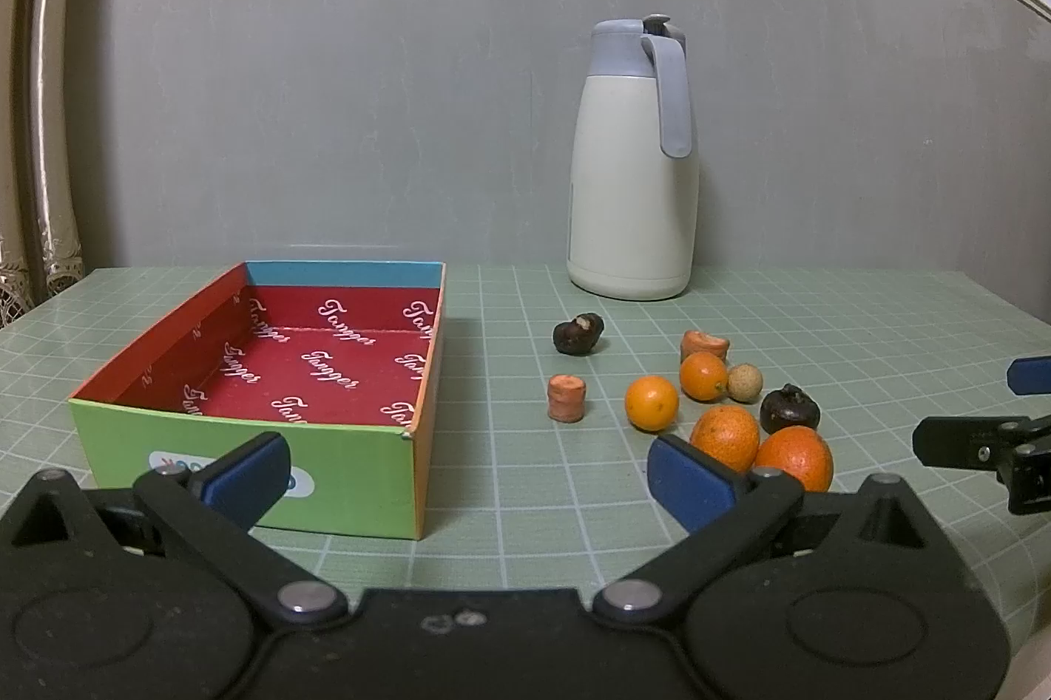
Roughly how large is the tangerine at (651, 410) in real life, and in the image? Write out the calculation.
Physical size ≈ 3.2 cm
Edge pixels: (651, 375), (651, 432)
Size in pixels = 432 − 375 = 57 px
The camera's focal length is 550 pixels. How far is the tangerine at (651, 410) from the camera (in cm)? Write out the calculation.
Depth = focal length × physical size ÷ size in pixels = 550 × 3.2 ÷ 57 = 30.9 cm
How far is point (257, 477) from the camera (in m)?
0.11
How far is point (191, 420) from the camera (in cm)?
19.5
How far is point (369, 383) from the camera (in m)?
0.35
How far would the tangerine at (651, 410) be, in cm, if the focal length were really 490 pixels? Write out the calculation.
Depth = focal length × physical size ÷ size in pixels = 490 × 3.2 ÷ 57 = 27.5 cm
